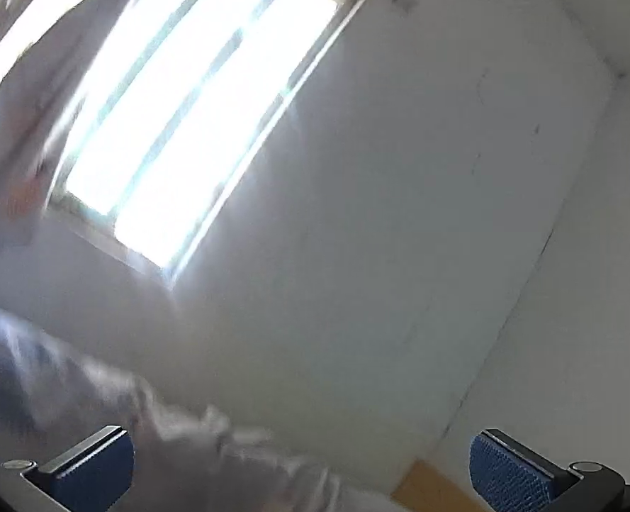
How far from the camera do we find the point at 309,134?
5.095ft

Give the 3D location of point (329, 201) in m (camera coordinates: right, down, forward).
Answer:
(0.042, -0.162, 1.585)

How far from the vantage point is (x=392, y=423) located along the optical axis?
1.72m

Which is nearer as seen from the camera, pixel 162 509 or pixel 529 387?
pixel 162 509

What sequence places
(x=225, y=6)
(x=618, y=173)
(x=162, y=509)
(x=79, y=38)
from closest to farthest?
1. (x=162, y=509)
2. (x=79, y=38)
3. (x=225, y=6)
4. (x=618, y=173)

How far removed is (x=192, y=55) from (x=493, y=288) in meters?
1.26

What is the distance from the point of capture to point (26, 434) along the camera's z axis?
0.71m

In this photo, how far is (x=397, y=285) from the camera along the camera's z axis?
1.68 m

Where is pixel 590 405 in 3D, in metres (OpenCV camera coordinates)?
(0.816, 0.419, 1.373)

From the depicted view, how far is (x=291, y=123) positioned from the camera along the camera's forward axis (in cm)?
153.4

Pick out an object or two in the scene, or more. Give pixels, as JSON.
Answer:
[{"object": "window", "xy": [183, 108]}]

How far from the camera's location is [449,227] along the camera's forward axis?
67.92 inches

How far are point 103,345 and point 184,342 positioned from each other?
23.3 centimetres

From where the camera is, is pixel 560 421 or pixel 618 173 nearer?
pixel 560 421

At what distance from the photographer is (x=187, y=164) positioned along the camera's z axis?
1500mm

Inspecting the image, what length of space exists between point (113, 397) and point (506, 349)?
1.39 meters

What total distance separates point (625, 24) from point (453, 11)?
0.74 m

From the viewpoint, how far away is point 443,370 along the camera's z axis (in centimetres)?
176.9
